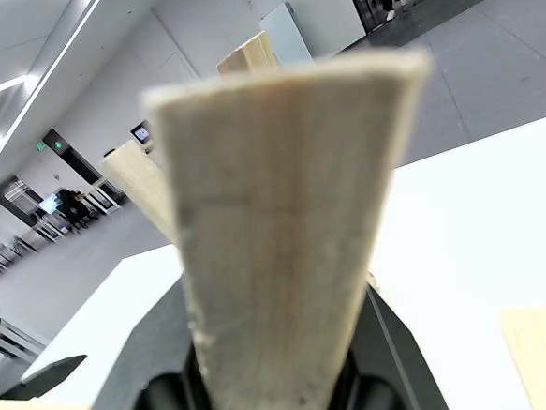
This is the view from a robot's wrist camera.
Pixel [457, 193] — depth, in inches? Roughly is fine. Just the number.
12

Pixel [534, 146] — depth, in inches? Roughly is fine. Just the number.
12

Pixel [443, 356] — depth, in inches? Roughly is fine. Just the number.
8

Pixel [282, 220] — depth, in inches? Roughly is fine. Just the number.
2

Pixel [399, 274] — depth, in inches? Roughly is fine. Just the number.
11

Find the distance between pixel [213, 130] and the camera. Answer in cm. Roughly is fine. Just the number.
4

